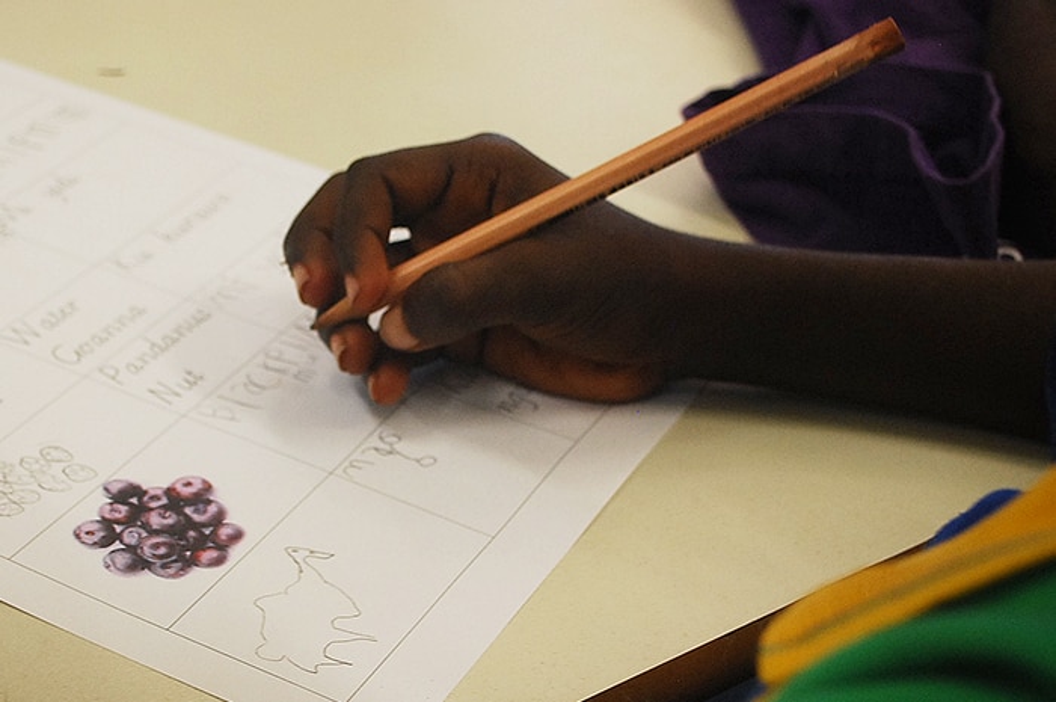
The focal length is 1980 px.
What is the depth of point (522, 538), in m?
0.470
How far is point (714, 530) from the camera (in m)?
0.477
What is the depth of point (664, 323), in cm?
51.5
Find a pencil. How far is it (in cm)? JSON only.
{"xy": [647, 159], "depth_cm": 48.5}
